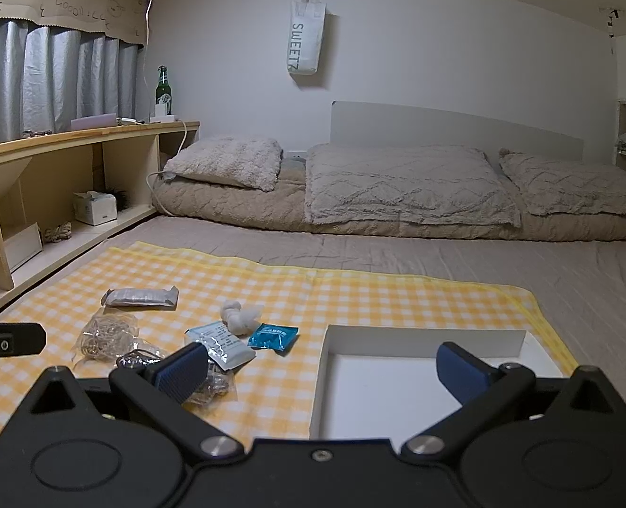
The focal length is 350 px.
measured depth of the spot at column 203, row 208 (cm) = 108.8
measured depth of the spot at column 147, row 233 (cm) = 96.0
measured depth of the spot at column 114, row 211 (cm) = 96.3
measured depth of the spot at column 469, row 3 (cm) = 108.3
measured depth of the spot at column 573, row 114 (cm) = 119.1
measured depth of the spot at column 294, row 143 (cm) = 139.5
